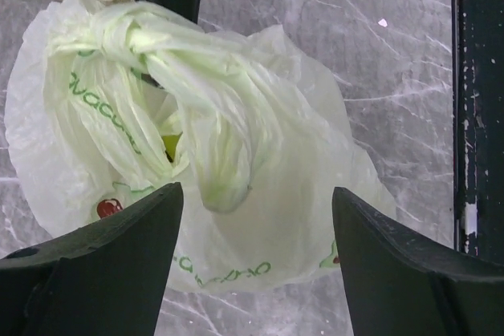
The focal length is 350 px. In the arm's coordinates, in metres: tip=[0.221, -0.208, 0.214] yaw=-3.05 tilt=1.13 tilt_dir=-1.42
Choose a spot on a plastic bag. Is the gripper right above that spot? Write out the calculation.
Plastic bag: pixel (235, 131)
Where the gripper would land: (265, 199)
Gap right in the picture ≈ -0.009 m
Gap up in the picture ≈ 0.026 m
Picture right, in the arm's axes = (cos(yaw), sin(yaw)) = (cos(-3.05), sin(-3.05)) = (-0.996, -0.091)
Picture up, in the arm's axes = (-sin(yaw), cos(yaw)) = (0.091, -0.996)
Move = gap right · picture right + gap up · picture up = -0.009 · (-0.996, -0.091) + 0.026 · (0.091, -0.996) = (0.011, -0.025) m
New position = tip + move = (0.221, -0.208) + (0.011, -0.025) = (0.232, -0.233) m
Distance to move = √(0.011² + (-0.025)²) = 0.027 m
Lined up (within 0.02 m)? 0.027 ≥ 0.02, so no
